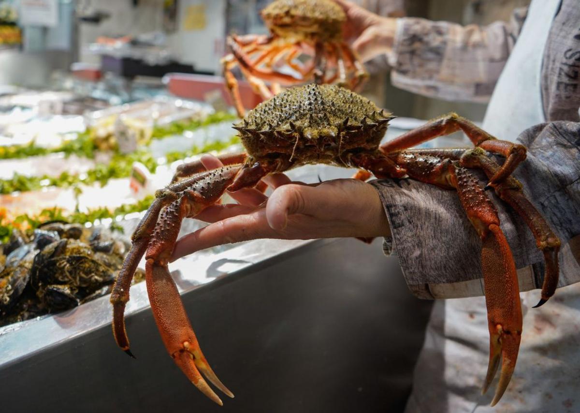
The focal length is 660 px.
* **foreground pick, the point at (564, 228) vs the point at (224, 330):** The point at (564, 228).
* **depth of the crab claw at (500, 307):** 54 cm.
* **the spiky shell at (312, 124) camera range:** 62 cm.
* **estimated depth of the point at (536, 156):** 62 cm.
